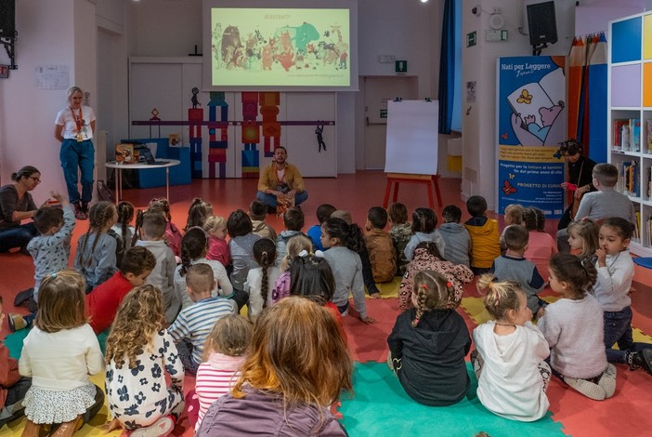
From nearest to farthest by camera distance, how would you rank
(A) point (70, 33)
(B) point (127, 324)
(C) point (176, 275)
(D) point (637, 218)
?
(B) point (127, 324) → (C) point (176, 275) → (D) point (637, 218) → (A) point (70, 33)

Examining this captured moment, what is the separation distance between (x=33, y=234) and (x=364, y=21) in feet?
28.7

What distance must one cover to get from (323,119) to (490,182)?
447 cm

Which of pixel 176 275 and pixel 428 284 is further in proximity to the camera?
pixel 176 275

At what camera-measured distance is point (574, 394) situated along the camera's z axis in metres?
3.76

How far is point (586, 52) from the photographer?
836 cm

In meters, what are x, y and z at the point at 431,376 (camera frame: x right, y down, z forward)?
(0.51, 0.77, 3.59)

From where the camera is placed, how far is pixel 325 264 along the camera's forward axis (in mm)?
4082

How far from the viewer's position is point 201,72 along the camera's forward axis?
519 inches

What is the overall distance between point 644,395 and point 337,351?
110 inches

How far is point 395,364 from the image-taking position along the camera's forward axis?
12.5ft

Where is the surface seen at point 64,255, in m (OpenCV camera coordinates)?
(-1.75, 0.25, 4.94)

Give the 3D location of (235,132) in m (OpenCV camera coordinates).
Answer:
(-1.64, -1.55, 13.35)

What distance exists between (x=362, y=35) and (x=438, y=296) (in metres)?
11.1

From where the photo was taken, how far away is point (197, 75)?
13.2 metres

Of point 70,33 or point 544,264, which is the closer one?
point 544,264

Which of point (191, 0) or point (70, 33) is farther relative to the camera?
point (191, 0)

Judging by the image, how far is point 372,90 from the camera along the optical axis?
14477mm

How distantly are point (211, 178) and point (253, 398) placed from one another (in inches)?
476

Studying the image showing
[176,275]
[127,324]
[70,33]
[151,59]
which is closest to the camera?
[127,324]

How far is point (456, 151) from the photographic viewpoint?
11922mm

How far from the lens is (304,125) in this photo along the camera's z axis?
43.9ft

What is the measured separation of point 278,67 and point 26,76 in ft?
16.2
